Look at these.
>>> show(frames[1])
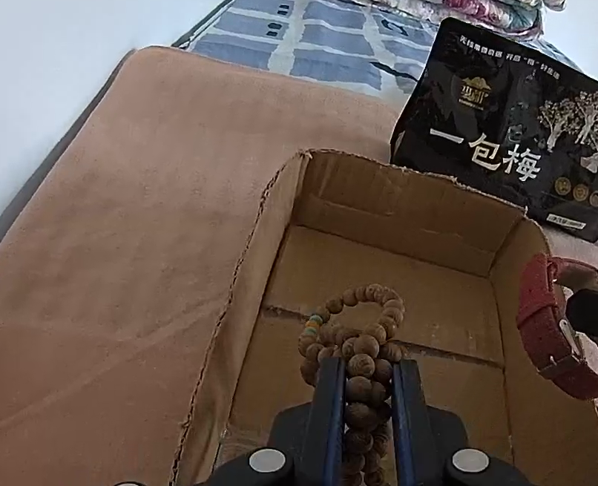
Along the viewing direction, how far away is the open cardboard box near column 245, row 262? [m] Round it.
0.21 m.

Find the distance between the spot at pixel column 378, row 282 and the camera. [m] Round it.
0.29 m.

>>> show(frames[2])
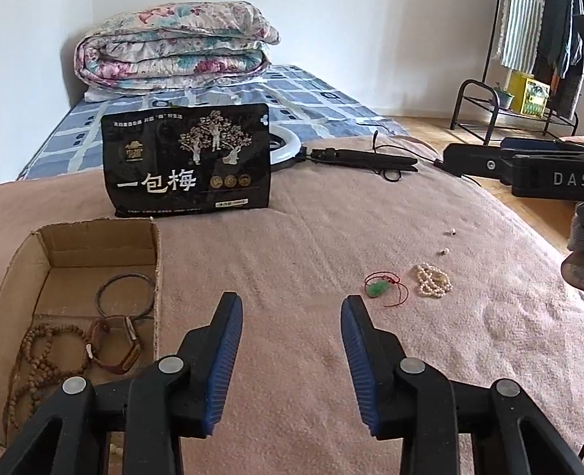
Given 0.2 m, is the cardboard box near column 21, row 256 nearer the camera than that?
No.

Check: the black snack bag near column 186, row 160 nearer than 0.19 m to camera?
No.

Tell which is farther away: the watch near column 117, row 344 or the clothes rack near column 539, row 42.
The clothes rack.

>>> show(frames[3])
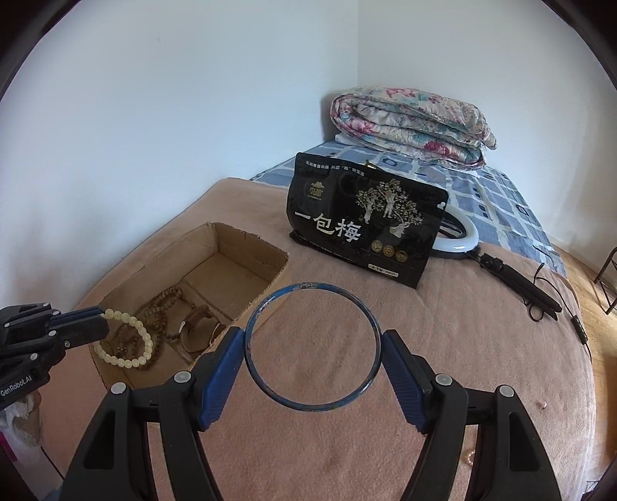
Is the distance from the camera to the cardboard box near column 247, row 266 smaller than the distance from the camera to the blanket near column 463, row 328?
No.

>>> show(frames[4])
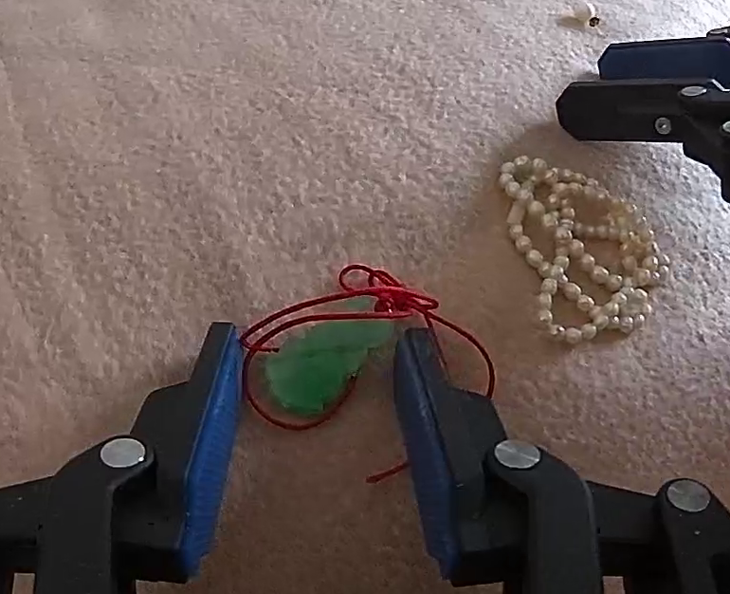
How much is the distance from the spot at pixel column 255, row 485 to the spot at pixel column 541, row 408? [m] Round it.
0.06 m.

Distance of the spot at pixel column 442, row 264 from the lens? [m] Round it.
0.14 m.

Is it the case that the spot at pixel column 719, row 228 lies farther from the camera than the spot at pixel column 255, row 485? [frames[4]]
Yes.

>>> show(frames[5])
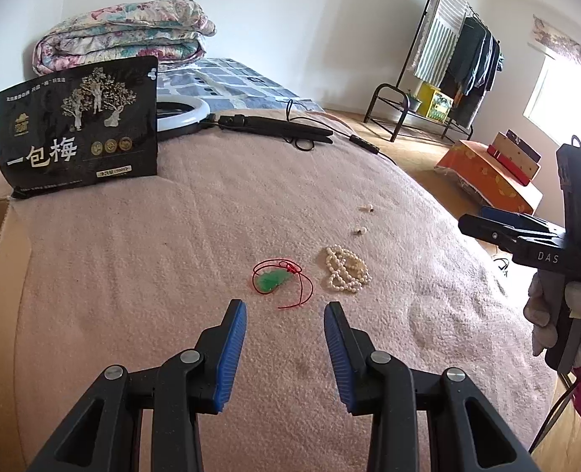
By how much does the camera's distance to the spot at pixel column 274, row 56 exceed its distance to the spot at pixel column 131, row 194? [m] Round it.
1.12 m.

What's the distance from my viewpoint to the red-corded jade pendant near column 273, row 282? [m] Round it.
0.22 m.

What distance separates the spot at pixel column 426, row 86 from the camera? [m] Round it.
1.63 m.

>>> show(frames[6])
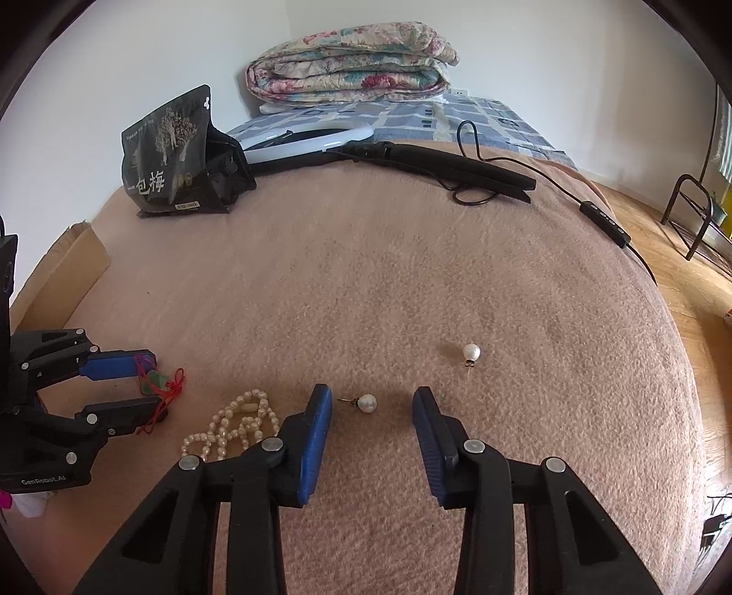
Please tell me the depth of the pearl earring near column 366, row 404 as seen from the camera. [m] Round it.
0.12 m.

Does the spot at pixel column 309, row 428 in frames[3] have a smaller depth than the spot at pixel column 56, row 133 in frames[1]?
Yes.

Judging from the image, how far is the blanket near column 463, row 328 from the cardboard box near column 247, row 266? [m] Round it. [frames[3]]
0.32 m.

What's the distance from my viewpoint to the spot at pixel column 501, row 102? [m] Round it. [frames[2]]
1.67 m.

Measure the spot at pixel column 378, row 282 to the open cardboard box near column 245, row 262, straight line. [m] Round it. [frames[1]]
0.11 m.

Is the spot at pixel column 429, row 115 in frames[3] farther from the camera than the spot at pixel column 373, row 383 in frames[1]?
Yes.

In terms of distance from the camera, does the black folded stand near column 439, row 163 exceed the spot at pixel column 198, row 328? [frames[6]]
Yes.

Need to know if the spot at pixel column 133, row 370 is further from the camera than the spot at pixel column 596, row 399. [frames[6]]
Yes.

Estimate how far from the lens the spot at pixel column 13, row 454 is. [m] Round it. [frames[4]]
0.10 m.

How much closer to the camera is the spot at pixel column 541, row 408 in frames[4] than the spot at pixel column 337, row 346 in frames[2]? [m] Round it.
0.18 m.

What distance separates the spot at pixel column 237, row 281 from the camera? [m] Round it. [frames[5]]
0.21 m.

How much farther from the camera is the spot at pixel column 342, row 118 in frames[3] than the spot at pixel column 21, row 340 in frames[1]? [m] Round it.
0.67 m.

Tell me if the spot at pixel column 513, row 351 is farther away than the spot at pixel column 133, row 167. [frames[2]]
No.

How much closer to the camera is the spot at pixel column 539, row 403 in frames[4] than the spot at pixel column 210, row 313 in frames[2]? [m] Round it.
0.20 m.

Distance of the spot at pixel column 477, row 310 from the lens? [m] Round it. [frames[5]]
0.26 m.

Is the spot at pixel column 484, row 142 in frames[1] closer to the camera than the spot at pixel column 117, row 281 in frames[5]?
No.

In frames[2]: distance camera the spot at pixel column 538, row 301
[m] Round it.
0.36 m.

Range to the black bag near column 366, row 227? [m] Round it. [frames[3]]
0.33 m.

